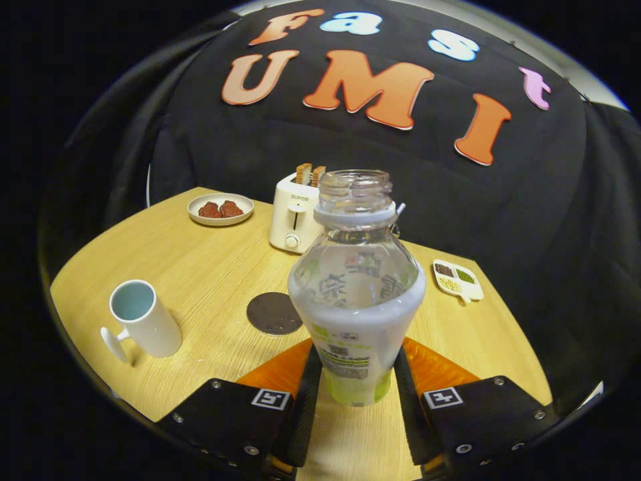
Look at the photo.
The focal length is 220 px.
Input: Give me the direct distance from the open bottle seen at (x=356, y=287) to the wooden table seen at (x=212, y=267). (in centimetres) A rough figure will do. Reply in plain English.
Output: Best guess: 37 centimetres.
Input: Need depth of the wooden table seen at (x=212, y=267) from the camera. (in centimetres) A rough figure will do. Reply in plain English.
Output: Maybe 37 centimetres.
Input: Judging by depth only, is the dark round coaster seen at (x=274, y=312) nearer to the viewer than pixel (x=252, y=250)? (Y/N)
Output: Y
Input: Camera-to-open bottle seen at (x=356, y=287) range (centimetres)? A rough figure will do. Reply in plain English.
Output: Its depth is about 8 centimetres.
Input: what depth is the small snack tray seen at (x=457, y=279) at
(in centimetres) A rough figure will do. Reply in plain English.
Output: 47 centimetres.
Input: At what distance from the camera does pixel (x=312, y=232) appear (centimetres)? A rough figure will do. Reply in plain English.
Output: 43 centimetres, roughly.
Input: So how far away from us is pixel (x=371, y=205) in this picture (centimetres)? A rough figure will do. Reply in plain English.
Output: The camera is 8 centimetres from pixel (x=371, y=205).
